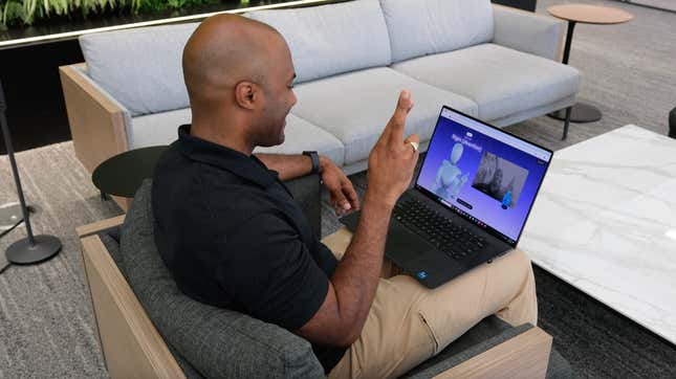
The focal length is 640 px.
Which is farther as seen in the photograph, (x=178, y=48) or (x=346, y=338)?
(x=178, y=48)

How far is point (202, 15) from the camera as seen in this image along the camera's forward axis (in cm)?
371

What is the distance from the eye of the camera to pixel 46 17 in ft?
11.6

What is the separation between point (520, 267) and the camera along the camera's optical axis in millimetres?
1541

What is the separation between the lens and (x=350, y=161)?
270 centimetres

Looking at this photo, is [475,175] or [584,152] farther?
[584,152]

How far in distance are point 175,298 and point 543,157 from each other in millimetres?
933

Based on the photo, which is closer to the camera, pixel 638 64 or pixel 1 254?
pixel 1 254

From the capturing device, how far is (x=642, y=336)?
6.78 feet

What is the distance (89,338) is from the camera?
2.04m

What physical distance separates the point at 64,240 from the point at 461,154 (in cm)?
166

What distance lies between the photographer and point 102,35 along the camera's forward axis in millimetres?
2615

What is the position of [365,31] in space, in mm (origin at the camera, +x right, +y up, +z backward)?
(141, 815, -3291)

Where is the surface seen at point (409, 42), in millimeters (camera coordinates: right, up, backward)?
(391, 807, -3488)

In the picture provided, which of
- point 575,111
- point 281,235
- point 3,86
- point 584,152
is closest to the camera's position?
point 281,235

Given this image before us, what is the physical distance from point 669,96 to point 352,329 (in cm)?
384

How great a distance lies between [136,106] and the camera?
2.68 m

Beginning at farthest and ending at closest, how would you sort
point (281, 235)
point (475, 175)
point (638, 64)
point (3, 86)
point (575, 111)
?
point (638, 64), point (575, 111), point (3, 86), point (475, 175), point (281, 235)

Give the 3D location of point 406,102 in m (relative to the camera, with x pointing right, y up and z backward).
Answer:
(0.13, 0.16, -1.18)

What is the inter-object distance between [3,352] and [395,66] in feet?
7.62

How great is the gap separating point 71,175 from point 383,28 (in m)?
1.73

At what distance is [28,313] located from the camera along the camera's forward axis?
2146mm

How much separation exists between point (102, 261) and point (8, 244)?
57.1 inches
